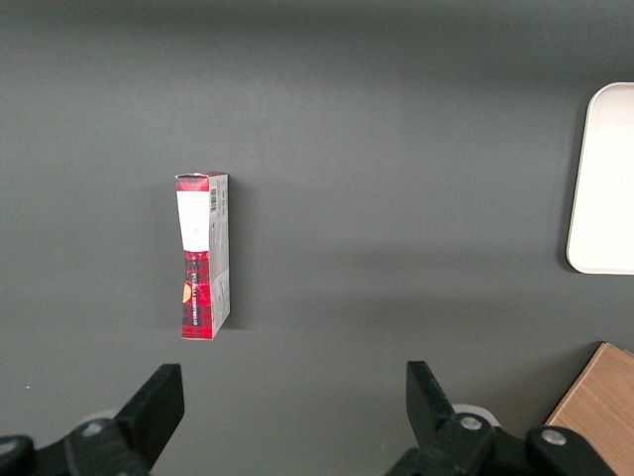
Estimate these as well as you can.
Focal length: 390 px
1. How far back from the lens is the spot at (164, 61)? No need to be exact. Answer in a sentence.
The distance between the lens and the spot at (164, 61) is 49 cm.
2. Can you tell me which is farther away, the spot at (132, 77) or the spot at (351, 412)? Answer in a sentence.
Of the spot at (132, 77) and the spot at (351, 412), the camera is farther from the spot at (351, 412).
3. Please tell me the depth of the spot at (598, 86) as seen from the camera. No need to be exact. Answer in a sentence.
In this image, the depth of the spot at (598, 86) is roughly 50 cm.
